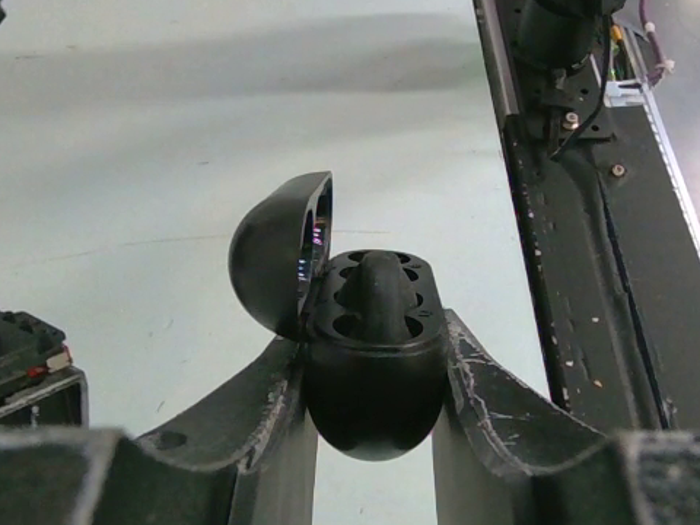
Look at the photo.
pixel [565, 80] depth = 19.8 inches
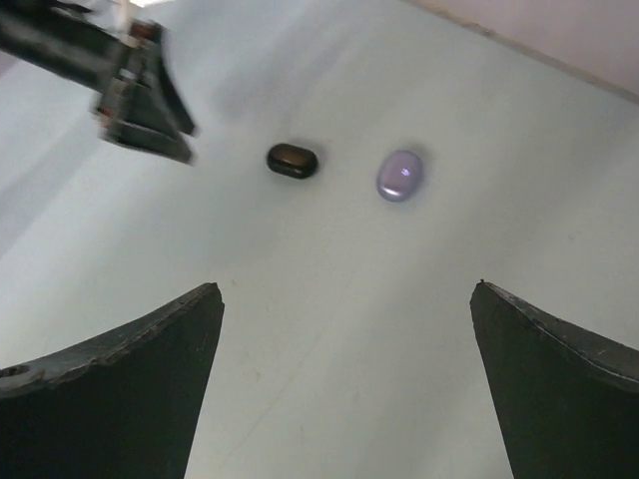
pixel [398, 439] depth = 15.9 inches
